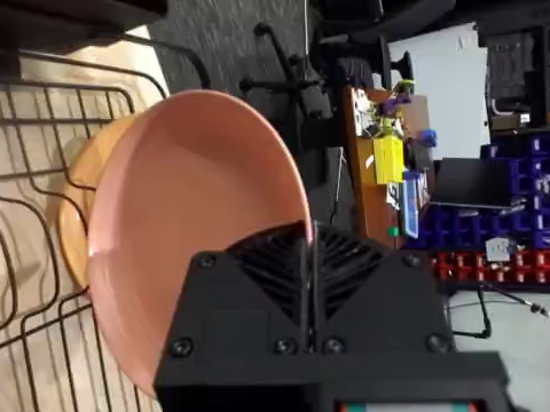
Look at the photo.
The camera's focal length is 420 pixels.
1. At what distance from the camera does the pink plate at 197,218 appear? No need to be exact. Tell me briefly.
From the lens, the pink plate at 197,218 is about 23cm away.
2. Can you tell how far the point at 222,109 is from the camera? No need to be exact. Tell me briefly.
From where the picture was taken, the point at 222,109 is about 21cm away.
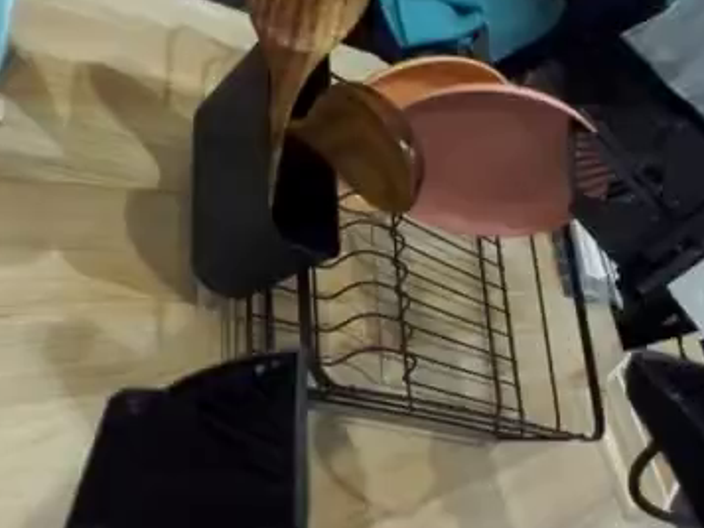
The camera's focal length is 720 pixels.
3. At what distance from the camera does the point at 221,99 appear? No need to be exact. Tell me briefly.
From the lens, the point at 221,99 is about 47cm away.
4. Can you tell how far the point at 162,349 is from the camera? No need to be exact. Tell me briefly.
From where the picture was taken, the point at 162,349 is about 46cm away.
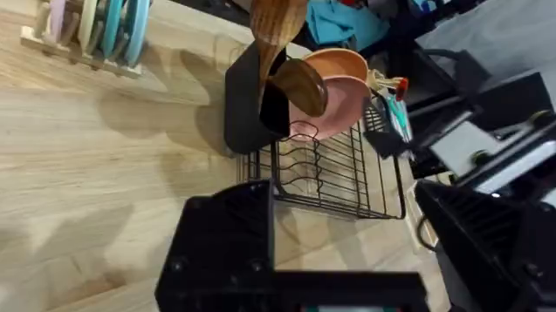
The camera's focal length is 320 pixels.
5. At what distance from the camera does the black utensil holder at 247,95 appear? No need to be exact. Tell me briefly.
From the lens, the black utensil holder at 247,95 is about 43cm away.
6. Can you tell how far the point at 68,65 is from the camera? No need to be exact. Tell me briefly.
From where the picture was taken, the point at 68,65 is about 37cm away.
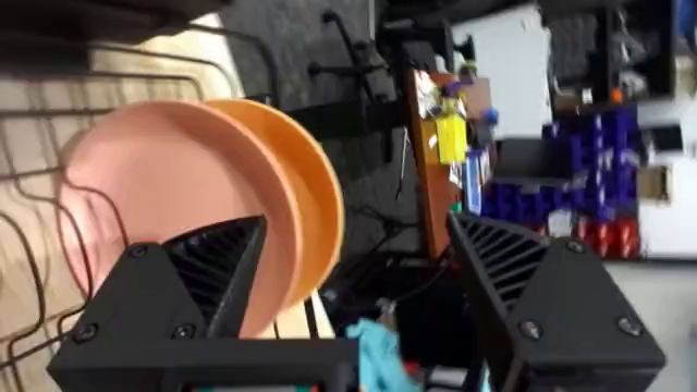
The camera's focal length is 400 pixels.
7. At what distance from the camera does the point at 574,194 appear? No need to be exact. Tell me briefly.
From the lens, the point at 574,194 is about 375cm away.
8. Can you tell how far the larger orange plate at 317,207 is from the camera? No need to be exact. Tell me briefly.
From where the picture was taken, the larger orange plate at 317,207 is about 31cm away.
